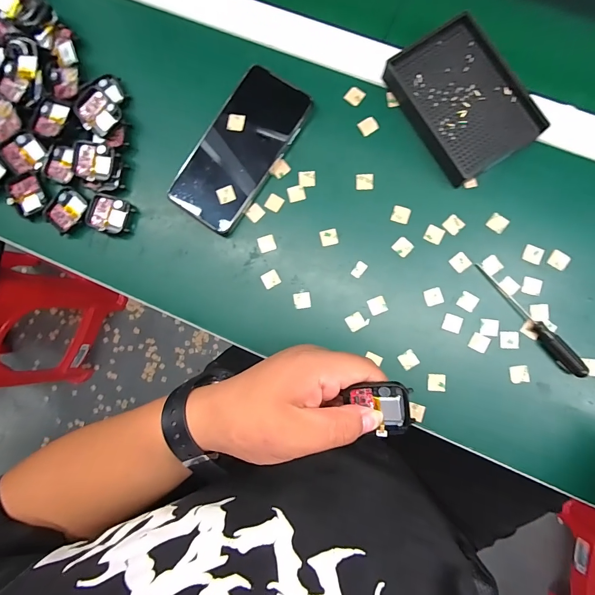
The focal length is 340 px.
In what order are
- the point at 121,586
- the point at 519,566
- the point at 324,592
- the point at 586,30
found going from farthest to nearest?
the point at 519,566 → the point at 586,30 → the point at 324,592 → the point at 121,586

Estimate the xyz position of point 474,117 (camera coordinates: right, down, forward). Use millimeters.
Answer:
(167, -170, 322)

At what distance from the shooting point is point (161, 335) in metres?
1.09

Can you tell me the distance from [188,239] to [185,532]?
25.6 cm

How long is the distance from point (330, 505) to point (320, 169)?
301mm

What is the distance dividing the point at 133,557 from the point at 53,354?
1175 mm

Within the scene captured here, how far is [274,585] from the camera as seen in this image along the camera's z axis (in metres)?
0.20

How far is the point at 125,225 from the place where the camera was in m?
0.36

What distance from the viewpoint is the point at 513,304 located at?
0.32 metres

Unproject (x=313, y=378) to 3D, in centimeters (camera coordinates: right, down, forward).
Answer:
(1.0, 5.2, 22.0)

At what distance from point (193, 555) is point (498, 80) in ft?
1.48

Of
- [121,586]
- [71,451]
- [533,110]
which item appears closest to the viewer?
[121,586]

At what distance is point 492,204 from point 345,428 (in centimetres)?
26.1

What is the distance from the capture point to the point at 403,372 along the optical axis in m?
0.33

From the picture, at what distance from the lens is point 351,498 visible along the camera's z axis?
0.915 ft

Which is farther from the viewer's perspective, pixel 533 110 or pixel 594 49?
pixel 594 49

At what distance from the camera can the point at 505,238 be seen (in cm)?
32.8

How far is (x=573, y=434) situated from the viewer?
314 mm

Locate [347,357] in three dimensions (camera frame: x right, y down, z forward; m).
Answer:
(0.035, 0.041, 0.234)

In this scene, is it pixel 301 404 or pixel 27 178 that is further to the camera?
pixel 27 178

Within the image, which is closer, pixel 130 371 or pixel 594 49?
pixel 594 49

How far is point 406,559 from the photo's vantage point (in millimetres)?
262

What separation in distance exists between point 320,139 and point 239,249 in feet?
0.46
